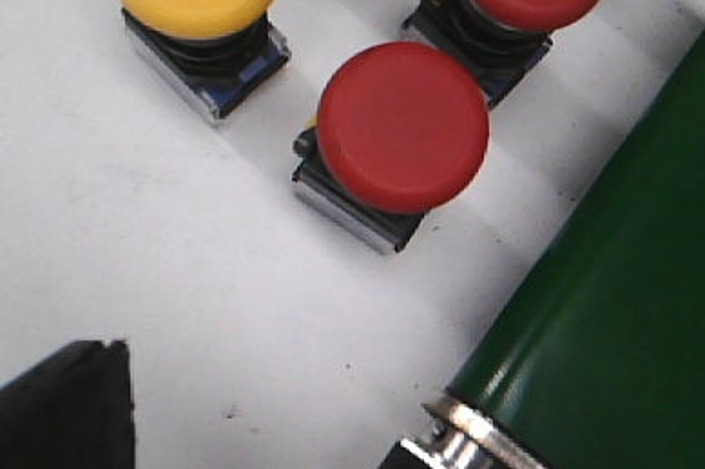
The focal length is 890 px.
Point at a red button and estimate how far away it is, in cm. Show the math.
Location: (403, 122)
Edge pixels: (318, 127), (488, 127)
Size in the image = 488 - 318 = 170 px
True size ≈ 3.7 cm
Distance = focal length · true size / size in the image = 890 · 3.7 / 170 = 19.4 cm
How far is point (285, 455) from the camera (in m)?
0.246
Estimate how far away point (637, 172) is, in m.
0.209
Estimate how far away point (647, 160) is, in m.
0.210
